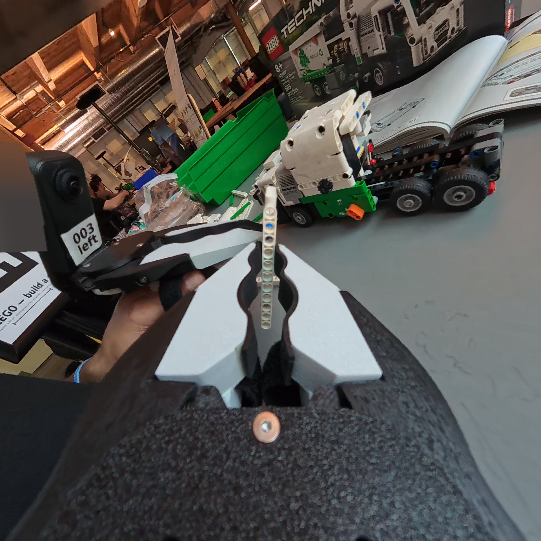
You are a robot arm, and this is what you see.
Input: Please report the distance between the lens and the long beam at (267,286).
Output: Roughly 15 centimeters from the viewpoint.
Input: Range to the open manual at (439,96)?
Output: Close to 25 centimeters.
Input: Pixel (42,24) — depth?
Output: It's 265 centimeters away.
